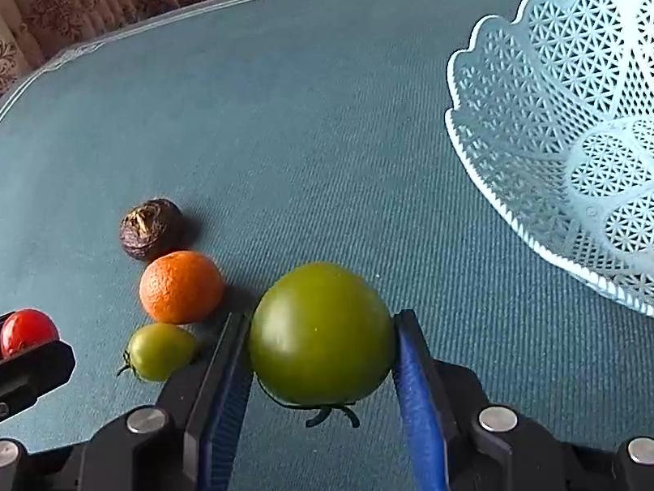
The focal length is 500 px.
### Explaining to a person looking back at the camera: is the small red tomato located at (27,327) on their left or right relative to the green tomato located at (319,345)?
Right.

### Excluding the object nearer the right edge of the view, which one remains, the green tomato located at (319,345) or the small red tomato located at (27,327)?
The small red tomato.

### If the small red tomato located at (27,327) gets picked up only if it is not closer to the camera than the green tomato located at (319,345), does the small red tomato located at (27,327) get picked up?
Yes.

